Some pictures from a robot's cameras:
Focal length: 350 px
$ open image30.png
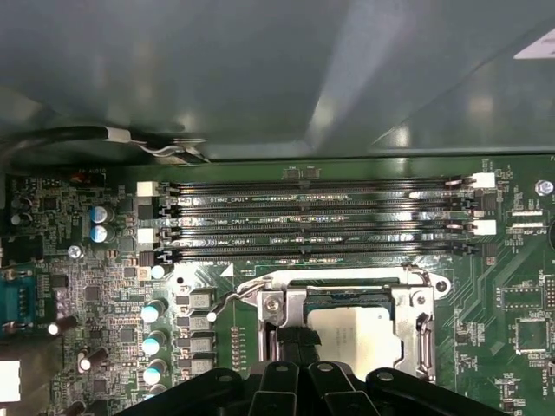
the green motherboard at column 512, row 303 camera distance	17 centimeters
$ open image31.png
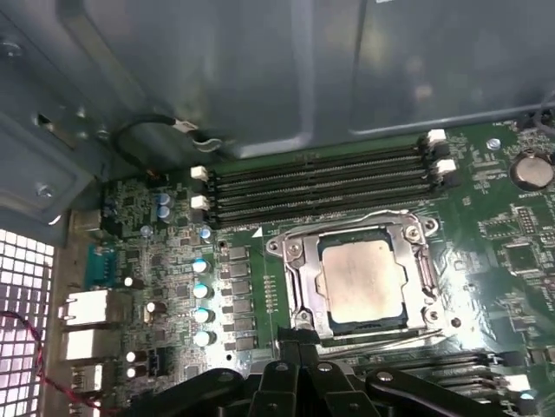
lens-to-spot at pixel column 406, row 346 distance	19 centimeters
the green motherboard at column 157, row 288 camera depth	21 centimeters
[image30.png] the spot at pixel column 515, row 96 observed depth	9 centimeters
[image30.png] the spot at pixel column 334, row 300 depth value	16 centimeters
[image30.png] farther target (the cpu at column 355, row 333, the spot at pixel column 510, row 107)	the cpu at column 355, row 333
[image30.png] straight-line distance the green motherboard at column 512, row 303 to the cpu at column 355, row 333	8 centimeters
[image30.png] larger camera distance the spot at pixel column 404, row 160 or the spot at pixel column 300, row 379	the spot at pixel column 404, row 160
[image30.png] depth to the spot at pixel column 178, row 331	17 centimeters
